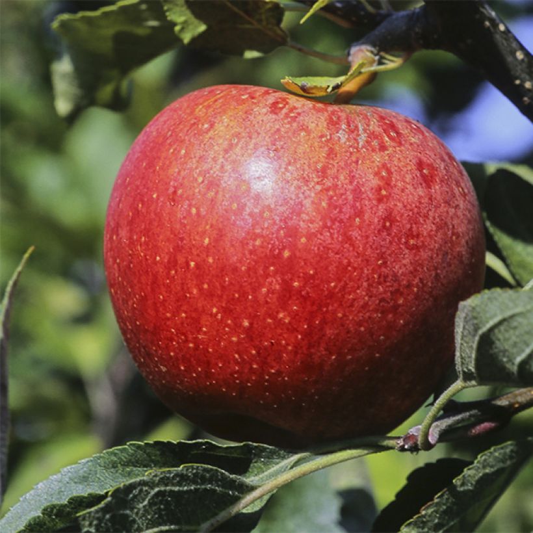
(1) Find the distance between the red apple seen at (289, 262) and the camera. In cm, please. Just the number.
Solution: 27.3
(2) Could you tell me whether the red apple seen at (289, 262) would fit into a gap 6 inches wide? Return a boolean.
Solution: true
